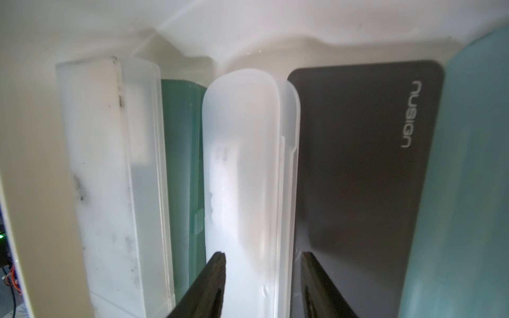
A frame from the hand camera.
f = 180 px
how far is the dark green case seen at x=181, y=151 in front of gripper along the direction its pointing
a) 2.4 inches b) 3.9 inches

a

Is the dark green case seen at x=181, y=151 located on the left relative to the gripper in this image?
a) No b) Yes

b

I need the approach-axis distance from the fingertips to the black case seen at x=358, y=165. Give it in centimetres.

2.1 centimetres

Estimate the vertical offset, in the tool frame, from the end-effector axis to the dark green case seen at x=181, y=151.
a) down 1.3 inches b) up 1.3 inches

b

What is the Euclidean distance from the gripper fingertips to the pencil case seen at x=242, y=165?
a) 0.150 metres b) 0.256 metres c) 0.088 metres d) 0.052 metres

d

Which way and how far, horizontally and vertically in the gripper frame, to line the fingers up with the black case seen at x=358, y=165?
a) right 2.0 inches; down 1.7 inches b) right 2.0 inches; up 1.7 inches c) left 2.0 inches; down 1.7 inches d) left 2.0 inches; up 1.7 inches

b

